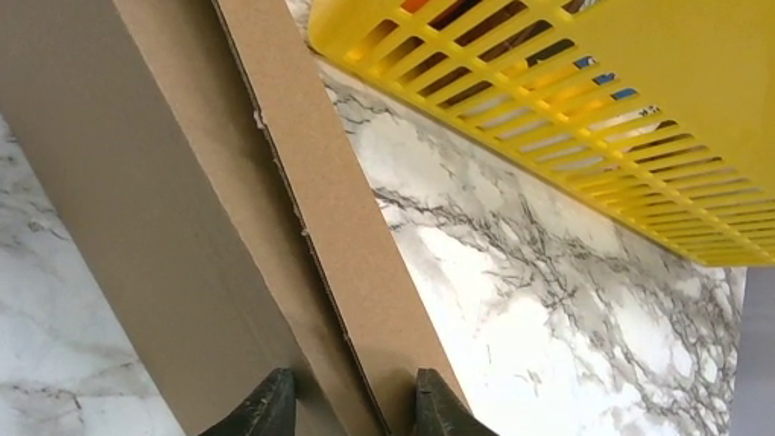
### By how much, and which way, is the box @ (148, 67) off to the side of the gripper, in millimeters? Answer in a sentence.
The left/right gap between the gripper fingers and the box @ (148, 67) measures 43 millimeters left.

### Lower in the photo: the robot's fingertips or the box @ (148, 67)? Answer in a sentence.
The robot's fingertips are lower in the photo.

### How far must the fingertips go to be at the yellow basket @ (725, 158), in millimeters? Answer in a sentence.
The straight-line distance between the gripper tips and the yellow basket @ (725, 158) is 260 millimeters.

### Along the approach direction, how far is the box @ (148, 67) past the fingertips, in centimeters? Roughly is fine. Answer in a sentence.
In the gripper's forward direction, the gap from the tips to the box @ (148, 67) measures 4 centimeters.

